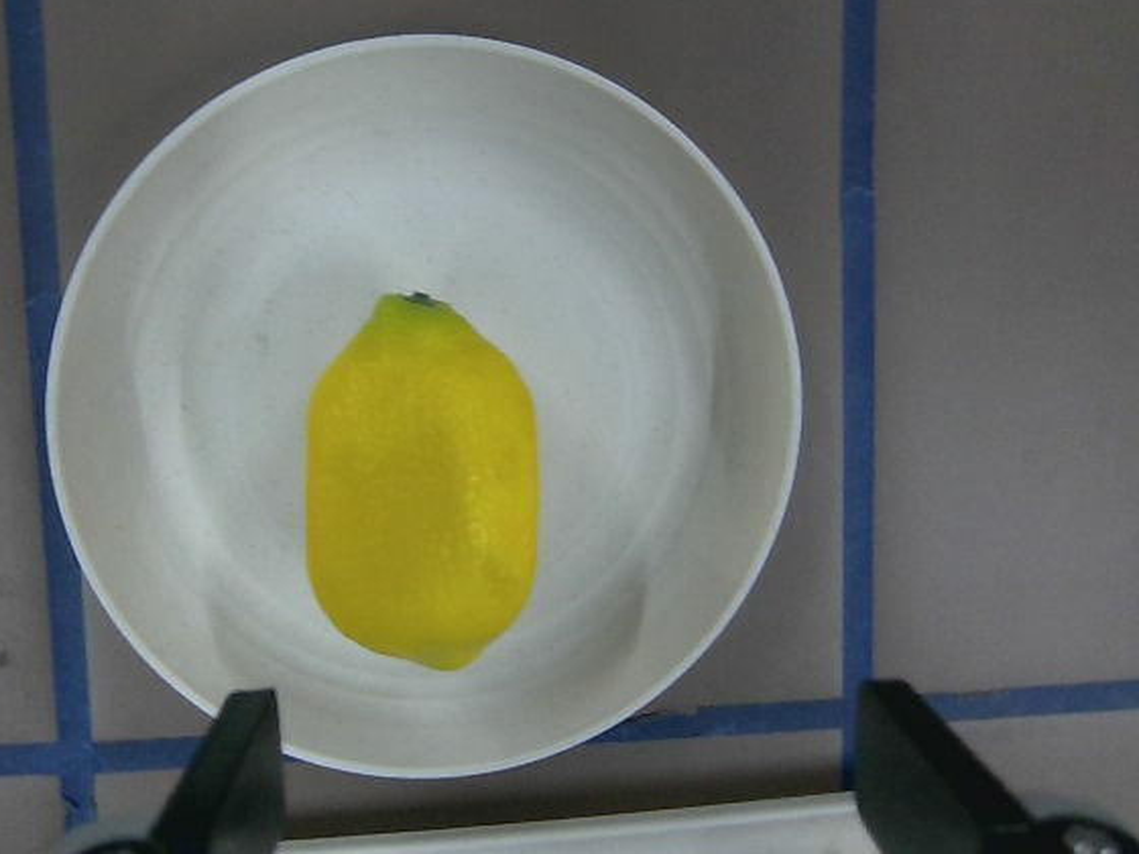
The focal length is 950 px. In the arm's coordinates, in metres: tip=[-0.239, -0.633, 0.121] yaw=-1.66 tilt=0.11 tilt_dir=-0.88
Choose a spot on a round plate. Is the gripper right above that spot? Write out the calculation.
Round plate: pixel (649, 247)
Where the gripper would land: (524, 605)
Gap right in the picture ≈ 0.042 m
Gap up in the picture ≈ 0.086 m
Picture right, in the arm's axes = (cos(yaw), sin(yaw)) = (cos(-1.66), sin(-1.66)) = (-0.089, -0.996)
Picture up, in the arm's axes = (-sin(yaw), cos(yaw)) = (0.996, -0.089)
Move = gap right × picture right + gap up × picture up = 0.042 × (-0.089, -0.996) + 0.086 × (0.996, -0.089) = (0.082, -0.049) m
Goal = tip + move = (-0.239, -0.633) + (0.082, -0.049) = (-0.157, -0.682) m
Length of the move = √(0.082² + (-0.049)²) = 0.096 m
Lined up (within 0.02 m)? 0.096 ≥ 0.02, so no
